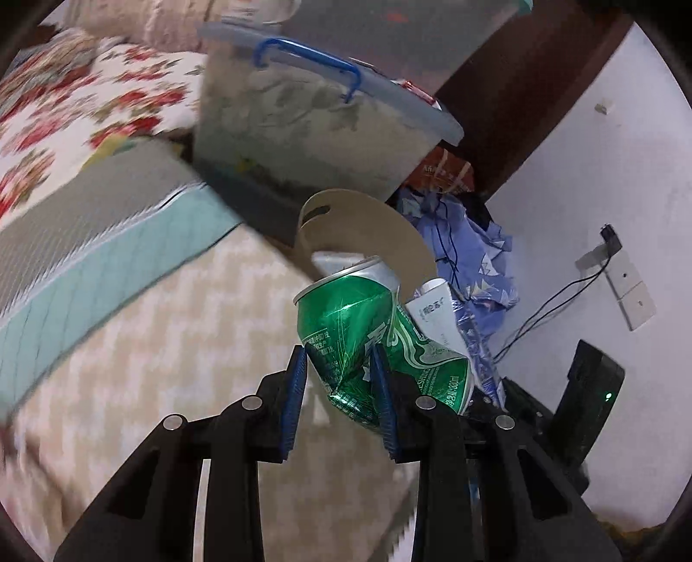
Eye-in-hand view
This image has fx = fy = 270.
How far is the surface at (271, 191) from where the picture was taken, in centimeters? 45.0 cm.
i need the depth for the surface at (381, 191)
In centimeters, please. 42.7 cm.
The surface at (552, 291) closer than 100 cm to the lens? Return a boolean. True
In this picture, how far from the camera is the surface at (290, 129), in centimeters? 34.7 cm.
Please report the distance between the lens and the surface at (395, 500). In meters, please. 0.165 m.
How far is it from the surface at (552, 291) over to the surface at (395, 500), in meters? 0.702 m.
